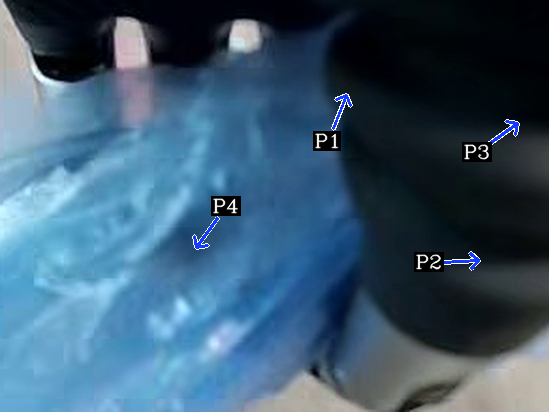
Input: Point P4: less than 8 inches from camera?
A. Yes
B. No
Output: A. Yes
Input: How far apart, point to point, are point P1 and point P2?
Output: 1 inch
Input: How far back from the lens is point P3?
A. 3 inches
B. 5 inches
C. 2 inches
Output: C. 2 inches
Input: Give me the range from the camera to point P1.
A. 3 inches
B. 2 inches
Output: A. 3 inches
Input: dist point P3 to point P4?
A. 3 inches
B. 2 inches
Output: A. 3 inches
